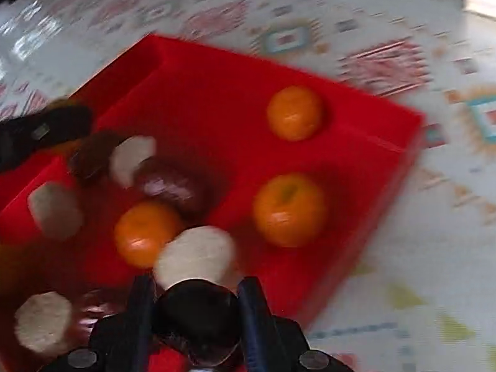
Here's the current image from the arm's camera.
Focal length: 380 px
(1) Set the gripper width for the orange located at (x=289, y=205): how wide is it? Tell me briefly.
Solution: The real-world width of the orange located at (x=289, y=205) is close to 3.4 centimetres.
